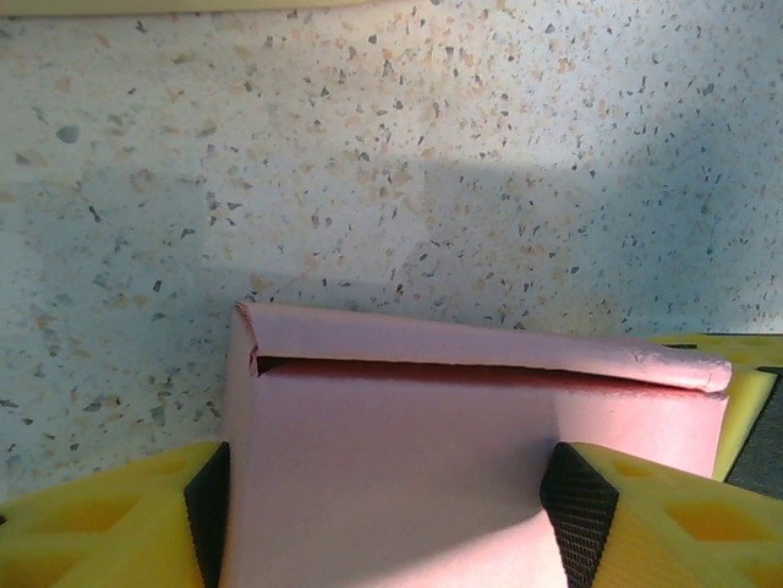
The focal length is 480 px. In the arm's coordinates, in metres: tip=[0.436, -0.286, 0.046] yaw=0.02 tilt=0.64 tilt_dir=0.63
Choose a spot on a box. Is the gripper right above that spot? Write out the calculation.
Box: pixel (404, 479)
Spot straight below the gripper: (397, 468)
Error right in the image ~ -0.004 m
Error up in the image ~ 0.003 m
Image right, in the arm's axes = (cos(yaw), sin(yaw)) = (cos(0.02), sin(0.02)) = (1.000, 0.020)
Image up, in the arm's axes = (-sin(yaw), cos(yaw)) = (-0.020, 1.000)
Move = error right * image right + error up * image up = -0.004 * (1.000, 0.020) + 0.003 * (-0.020, 1.000) = (-0.004, 0.003) m
New position = tip + move = (0.436, -0.286) + (-0.004, 0.003) = (0.432, -0.283) m
Length of the move = sqrt((-0.004)**2 + 0.003**2) = 0.005 m
Lined up (within 0.02 m)? 0.005 < 0.02, so yes
